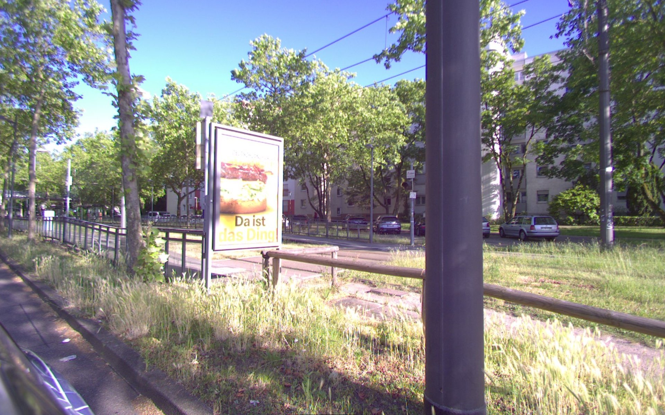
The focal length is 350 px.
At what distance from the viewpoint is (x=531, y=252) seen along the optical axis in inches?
395

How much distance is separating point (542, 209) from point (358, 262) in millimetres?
35906

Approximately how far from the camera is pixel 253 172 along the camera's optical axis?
5865 mm

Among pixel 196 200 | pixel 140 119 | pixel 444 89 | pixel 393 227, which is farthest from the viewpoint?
pixel 196 200

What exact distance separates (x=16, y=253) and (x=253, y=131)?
395 inches

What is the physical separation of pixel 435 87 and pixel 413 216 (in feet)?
140

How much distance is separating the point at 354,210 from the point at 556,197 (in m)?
25.9

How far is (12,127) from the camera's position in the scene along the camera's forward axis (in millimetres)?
21216

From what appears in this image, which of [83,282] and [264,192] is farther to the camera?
[83,282]

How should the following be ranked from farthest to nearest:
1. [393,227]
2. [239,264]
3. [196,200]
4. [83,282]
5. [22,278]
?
1. [196,200]
2. [393,227]
3. [239,264]
4. [22,278]
5. [83,282]

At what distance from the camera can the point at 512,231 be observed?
21.0 metres

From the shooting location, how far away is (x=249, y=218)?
5.77 m

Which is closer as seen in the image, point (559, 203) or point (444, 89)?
point (444, 89)

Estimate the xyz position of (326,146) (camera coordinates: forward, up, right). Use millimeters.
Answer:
(30888, 5243, -101)

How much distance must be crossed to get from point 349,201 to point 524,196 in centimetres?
2064

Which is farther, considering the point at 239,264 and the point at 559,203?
the point at 559,203

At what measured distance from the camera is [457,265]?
9.07m

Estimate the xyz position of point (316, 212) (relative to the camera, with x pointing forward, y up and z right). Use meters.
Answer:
(43.87, -0.75, -1.41)

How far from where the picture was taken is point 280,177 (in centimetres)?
624

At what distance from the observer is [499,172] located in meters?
37.7

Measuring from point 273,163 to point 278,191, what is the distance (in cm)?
49

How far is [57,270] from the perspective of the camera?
7.44 m

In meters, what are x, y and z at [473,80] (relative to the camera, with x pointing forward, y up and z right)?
(1.94, 0.69, 0.83)
